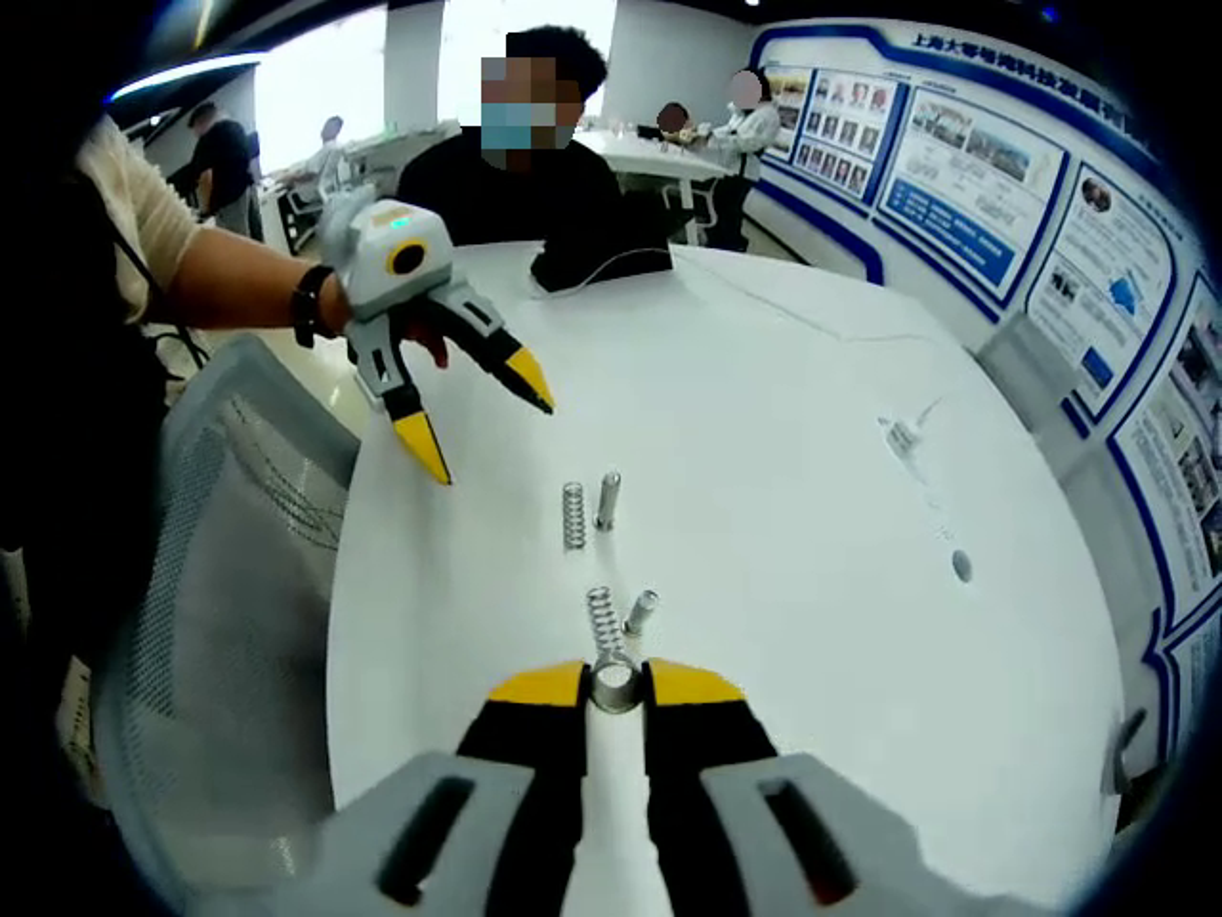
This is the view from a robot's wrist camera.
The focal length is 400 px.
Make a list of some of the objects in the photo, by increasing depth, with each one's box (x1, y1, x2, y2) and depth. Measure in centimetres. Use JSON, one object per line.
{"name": "metal coil spring", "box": [586, 586, 626, 657], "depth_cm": 25.3}
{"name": "metal coil spring", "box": [561, 481, 586, 550], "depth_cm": 30.2}
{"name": "black bag", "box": [531, 193, 685, 292], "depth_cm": 53.4}
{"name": "grey mesh chair", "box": [663, 178, 718, 229], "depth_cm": 194.5}

